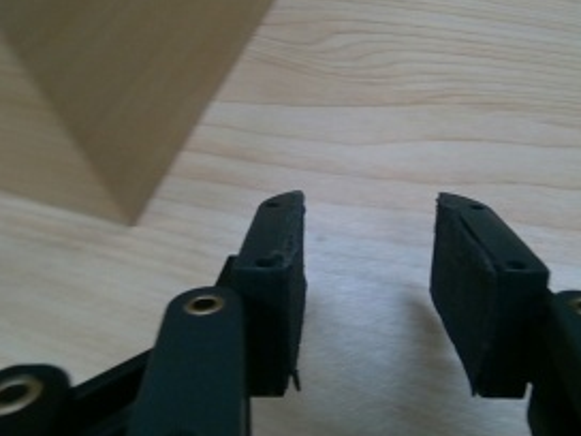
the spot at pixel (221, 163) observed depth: 14.2cm
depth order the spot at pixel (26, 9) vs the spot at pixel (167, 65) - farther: The spot at pixel (167, 65)
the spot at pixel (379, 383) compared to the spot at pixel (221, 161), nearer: The spot at pixel (379, 383)
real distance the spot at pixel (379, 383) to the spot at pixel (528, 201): 6.7cm
